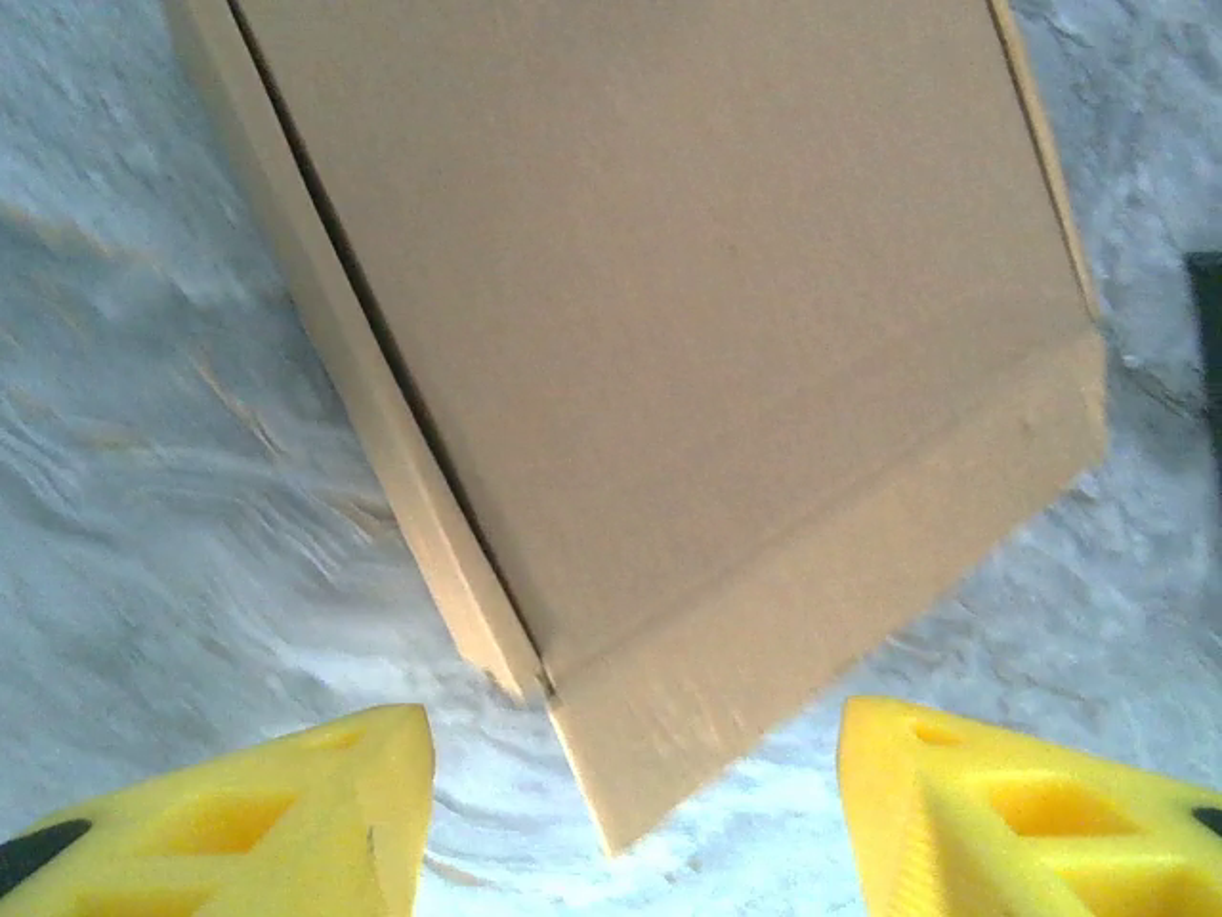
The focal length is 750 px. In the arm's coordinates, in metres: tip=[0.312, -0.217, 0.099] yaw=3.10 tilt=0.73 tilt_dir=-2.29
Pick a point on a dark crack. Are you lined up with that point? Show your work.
Dark crack: at (403, 365)
Where the gripper would land if lowered straight down: (512, 682)
Error right in the image ≈ -0.019 m
Error up in the image ≈ 0.053 m
Image right, in the arm's axes = (cos(yaw), sin(yaw)) = (cos(3.10), sin(3.10)) = (-0.999, 0.042)
Image up, in the arm's axes = (-sin(yaw), cos(yaw)) = (-0.042, -0.999)
Move = error right × image right + error up × image up = -0.019 × (-0.999, 0.042) + 0.053 × (-0.042, -0.999) = (0.017, -0.054) m
Goal = tip + move = (0.312, -0.217) + (0.017, -0.054) = (0.329, -0.271) m
Length of the move = √(0.017² + (-0.054)²) = 0.057 m
Lined up (within 0.02 m)? 0.057 ≥ 0.02, so no
